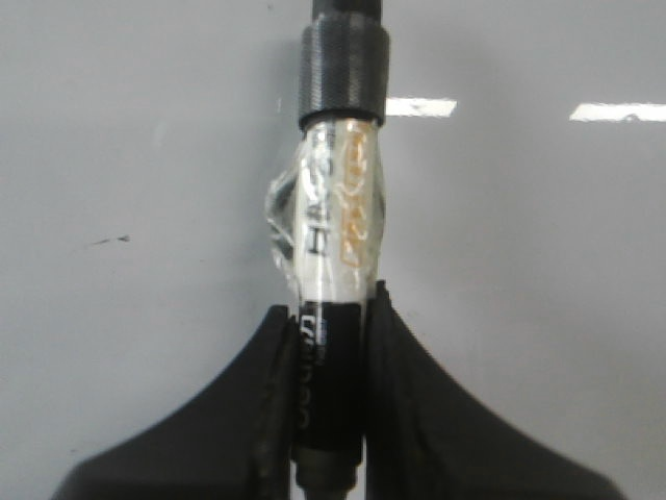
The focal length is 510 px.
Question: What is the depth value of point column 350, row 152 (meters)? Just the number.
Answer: 0.113

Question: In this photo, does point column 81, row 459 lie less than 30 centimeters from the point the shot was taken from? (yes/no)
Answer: yes

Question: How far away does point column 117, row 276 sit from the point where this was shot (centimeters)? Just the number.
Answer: 14.4

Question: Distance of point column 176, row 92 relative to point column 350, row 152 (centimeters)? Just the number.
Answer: 5.9

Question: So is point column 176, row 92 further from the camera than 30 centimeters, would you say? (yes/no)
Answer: no

